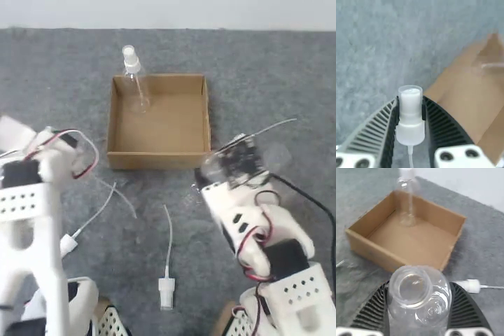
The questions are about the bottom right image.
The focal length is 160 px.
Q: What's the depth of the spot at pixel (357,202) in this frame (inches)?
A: Approximately 13.8 inches.
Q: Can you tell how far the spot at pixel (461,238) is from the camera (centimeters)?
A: Approximately 32.0 centimeters.
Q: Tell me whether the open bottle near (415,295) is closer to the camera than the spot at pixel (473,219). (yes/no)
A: Yes.
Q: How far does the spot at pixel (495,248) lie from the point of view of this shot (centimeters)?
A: Approximately 31.5 centimeters.
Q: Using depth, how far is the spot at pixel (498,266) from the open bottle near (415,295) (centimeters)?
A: Approximately 23.6 centimeters.
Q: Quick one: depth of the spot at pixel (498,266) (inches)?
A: Approximately 11.5 inches.
